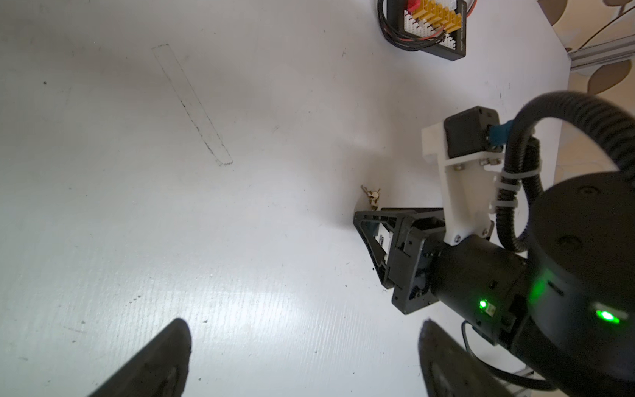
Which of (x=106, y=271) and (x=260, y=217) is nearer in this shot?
(x=106, y=271)

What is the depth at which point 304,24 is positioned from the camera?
231 mm

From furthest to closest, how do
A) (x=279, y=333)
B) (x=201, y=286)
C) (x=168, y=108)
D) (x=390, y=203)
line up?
1. (x=390, y=203)
2. (x=279, y=333)
3. (x=201, y=286)
4. (x=168, y=108)

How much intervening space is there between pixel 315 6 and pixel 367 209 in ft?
0.659

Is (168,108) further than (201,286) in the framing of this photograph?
No

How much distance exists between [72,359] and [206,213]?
0.118 metres

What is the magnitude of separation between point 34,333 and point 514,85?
2.265ft

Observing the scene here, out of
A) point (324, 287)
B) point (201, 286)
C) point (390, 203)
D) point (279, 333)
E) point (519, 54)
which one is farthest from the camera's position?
point (519, 54)

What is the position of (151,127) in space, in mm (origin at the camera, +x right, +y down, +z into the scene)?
(-117, -47, 171)

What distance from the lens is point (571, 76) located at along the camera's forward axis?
69.5 centimetres

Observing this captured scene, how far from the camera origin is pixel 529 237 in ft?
0.372

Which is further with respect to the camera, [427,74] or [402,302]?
[427,74]

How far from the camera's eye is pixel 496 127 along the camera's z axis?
0.183 m

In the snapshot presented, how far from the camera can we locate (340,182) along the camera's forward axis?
270 mm

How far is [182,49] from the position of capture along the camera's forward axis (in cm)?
17.8

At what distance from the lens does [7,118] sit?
0.133m

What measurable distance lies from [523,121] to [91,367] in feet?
0.966

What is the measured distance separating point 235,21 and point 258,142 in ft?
0.299

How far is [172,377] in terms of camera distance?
0.271ft

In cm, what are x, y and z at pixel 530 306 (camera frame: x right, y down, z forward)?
(10.5, 5.0, 13.1)

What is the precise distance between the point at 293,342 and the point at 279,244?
0.312 feet

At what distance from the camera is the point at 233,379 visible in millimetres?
221

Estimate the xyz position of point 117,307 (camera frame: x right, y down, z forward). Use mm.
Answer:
(-138, 70, 169)
